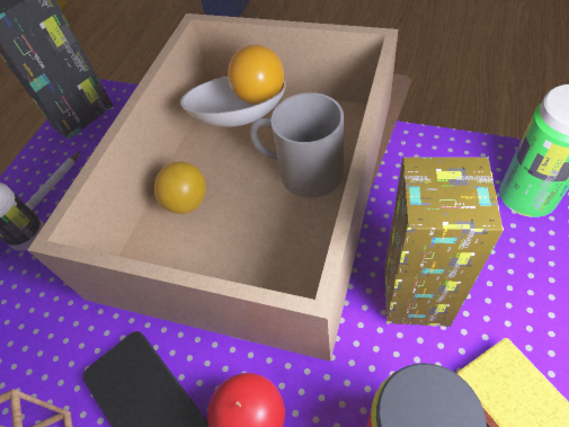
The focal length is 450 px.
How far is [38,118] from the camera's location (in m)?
2.207

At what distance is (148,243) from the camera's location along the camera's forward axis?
1.887 feet

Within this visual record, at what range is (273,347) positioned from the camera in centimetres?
48.5

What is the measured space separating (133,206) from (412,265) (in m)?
0.369

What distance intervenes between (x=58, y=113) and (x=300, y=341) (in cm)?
49.8

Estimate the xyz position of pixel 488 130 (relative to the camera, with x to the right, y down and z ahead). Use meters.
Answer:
(0.843, -0.344, 1.862)

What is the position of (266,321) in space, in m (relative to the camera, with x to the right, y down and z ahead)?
(-0.017, 0.101, 0.421)

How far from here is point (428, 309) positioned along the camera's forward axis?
17.49 inches

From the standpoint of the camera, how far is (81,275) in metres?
0.463

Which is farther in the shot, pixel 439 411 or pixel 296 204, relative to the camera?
pixel 296 204

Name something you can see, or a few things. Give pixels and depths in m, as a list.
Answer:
- bowl (224, 100): 0.627 m
- sponge (525, 409): 0.398 m
- phone (149, 410): 0.454 m
- box (44, 55): 0.616 m

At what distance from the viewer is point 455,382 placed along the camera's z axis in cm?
33.1

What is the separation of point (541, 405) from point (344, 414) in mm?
177

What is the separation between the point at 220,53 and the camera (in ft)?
2.223

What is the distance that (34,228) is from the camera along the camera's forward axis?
585 mm

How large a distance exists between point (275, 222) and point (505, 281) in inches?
10.82
